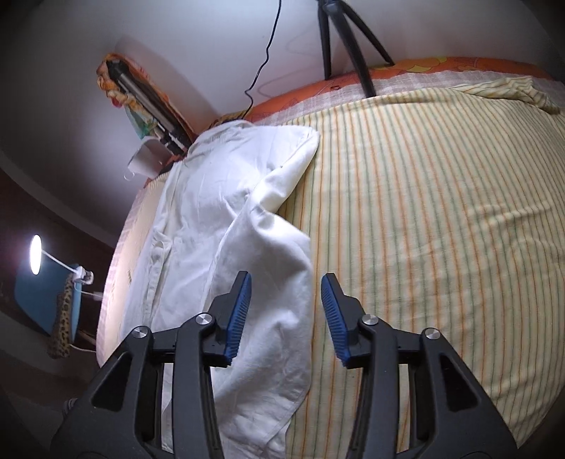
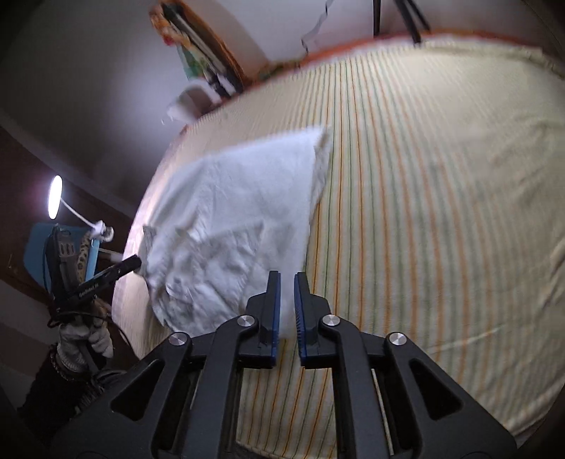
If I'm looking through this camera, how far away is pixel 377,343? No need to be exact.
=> It's 0.07 metres away.
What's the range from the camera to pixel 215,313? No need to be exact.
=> About 0.16 metres from the camera.
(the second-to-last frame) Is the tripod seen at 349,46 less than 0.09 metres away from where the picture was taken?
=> no
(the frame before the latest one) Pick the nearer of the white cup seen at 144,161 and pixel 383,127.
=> The closer one is pixel 383,127.
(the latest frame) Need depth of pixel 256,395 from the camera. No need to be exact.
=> About 0.14 metres.
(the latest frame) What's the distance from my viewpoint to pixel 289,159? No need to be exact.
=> I'd say 0.20 metres.
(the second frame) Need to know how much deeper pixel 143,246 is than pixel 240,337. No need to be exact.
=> 0.21 metres farther.
